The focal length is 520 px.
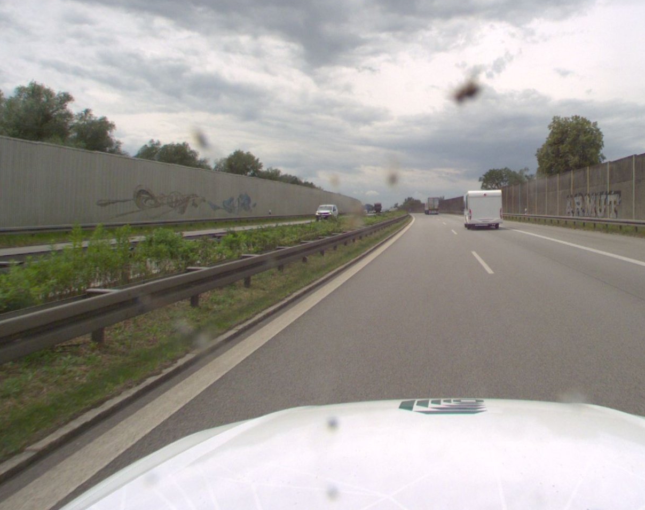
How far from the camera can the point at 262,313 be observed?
7828 millimetres

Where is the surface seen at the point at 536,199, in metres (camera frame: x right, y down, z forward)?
(22.14, -5.43, 49.82)

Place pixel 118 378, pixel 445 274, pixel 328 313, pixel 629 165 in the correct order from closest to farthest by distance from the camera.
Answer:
pixel 118 378 → pixel 328 313 → pixel 445 274 → pixel 629 165

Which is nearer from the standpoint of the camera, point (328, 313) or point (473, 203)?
point (328, 313)

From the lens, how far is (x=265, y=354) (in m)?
5.90

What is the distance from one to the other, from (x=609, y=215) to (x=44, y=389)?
32.6 metres

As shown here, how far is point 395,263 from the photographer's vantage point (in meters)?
14.6

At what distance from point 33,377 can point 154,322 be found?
2.08 metres

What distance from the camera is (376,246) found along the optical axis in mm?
20818

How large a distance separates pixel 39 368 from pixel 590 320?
5.92 meters

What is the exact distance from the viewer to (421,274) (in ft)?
38.8

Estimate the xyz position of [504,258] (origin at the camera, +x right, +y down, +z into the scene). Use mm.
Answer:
(5404, 127, 14508)

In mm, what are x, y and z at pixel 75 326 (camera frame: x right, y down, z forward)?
(-1966, 555, 4964)

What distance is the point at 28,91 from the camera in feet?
222

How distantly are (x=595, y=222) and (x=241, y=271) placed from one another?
26090 millimetres

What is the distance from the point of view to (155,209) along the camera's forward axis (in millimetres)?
37639

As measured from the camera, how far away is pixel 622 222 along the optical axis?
23.2 m

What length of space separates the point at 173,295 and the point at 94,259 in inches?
50.4

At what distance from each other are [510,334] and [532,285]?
3.82 meters

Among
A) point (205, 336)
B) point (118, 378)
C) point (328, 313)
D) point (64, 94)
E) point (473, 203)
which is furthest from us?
point (64, 94)

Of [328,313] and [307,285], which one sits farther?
[307,285]

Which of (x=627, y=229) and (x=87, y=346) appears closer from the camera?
(x=87, y=346)

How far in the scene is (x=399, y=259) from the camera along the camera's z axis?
52.0 feet
